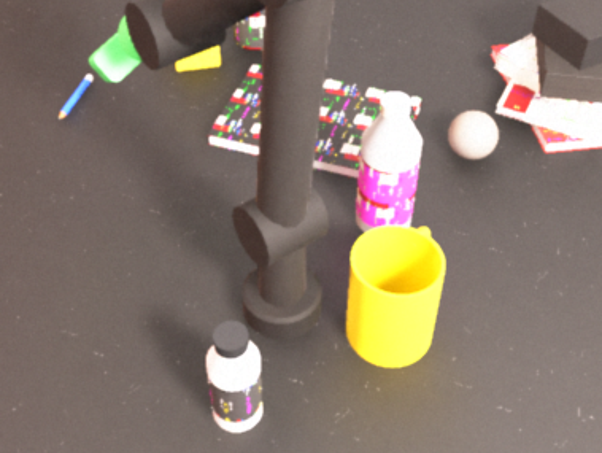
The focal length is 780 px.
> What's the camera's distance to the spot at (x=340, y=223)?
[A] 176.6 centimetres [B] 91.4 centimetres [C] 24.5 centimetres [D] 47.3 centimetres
[B] 91.4 centimetres
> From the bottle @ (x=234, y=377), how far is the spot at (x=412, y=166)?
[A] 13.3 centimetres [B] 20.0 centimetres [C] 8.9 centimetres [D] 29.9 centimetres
[D] 29.9 centimetres
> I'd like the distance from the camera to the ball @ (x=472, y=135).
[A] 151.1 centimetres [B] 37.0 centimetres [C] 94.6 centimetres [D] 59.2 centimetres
[C] 94.6 centimetres
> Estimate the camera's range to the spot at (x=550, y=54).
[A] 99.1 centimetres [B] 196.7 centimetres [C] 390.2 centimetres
[A] 99.1 centimetres
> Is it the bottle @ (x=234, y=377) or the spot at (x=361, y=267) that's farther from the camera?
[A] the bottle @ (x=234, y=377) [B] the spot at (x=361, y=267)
[B] the spot at (x=361, y=267)
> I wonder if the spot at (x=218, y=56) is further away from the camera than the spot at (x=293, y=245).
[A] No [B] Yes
[B] Yes
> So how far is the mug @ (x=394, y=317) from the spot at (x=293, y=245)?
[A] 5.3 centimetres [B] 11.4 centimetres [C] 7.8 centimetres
[B] 11.4 centimetres
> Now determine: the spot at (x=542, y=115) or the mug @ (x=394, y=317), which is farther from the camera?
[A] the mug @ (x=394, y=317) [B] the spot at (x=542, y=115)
[B] the spot at (x=542, y=115)
